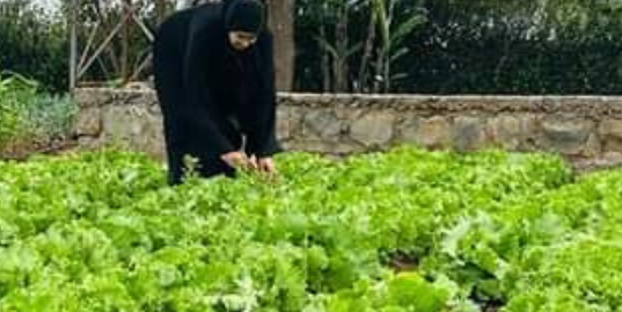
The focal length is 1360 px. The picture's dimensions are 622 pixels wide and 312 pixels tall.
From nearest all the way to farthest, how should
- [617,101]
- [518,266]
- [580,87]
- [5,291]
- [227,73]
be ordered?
1. [5,291]
2. [518,266]
3. [227,73]
4. [617,101]
5. [580,87]

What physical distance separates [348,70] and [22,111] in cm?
711

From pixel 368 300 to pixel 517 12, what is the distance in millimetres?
14107

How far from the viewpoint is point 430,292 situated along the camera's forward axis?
398 cm

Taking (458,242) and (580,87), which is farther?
(580,87)

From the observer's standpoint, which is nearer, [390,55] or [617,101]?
[617,101]

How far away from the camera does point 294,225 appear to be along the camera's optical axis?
482 centimetres

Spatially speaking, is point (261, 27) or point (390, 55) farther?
point (390, 55)

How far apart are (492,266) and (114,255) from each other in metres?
1.34

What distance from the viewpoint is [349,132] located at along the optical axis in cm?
1096

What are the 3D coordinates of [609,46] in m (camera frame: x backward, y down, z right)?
(-16.51, -1.30, 3.57)

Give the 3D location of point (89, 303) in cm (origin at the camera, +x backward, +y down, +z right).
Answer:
(-357, 39, -59)

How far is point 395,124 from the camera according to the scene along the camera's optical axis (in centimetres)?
1081

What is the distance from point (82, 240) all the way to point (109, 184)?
8.06ft

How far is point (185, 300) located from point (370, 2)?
14.1 metres

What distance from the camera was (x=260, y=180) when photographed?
6.58m

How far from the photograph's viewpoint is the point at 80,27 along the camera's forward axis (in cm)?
1829

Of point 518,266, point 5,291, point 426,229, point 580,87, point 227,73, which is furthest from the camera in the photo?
point 580,87

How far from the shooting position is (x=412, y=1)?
1799cm

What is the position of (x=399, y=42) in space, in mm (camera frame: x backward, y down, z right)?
(-17902, -1489, 1150)

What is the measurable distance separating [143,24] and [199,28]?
36.1ft

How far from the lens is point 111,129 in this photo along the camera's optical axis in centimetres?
1144

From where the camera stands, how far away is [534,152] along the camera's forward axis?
10354 mm
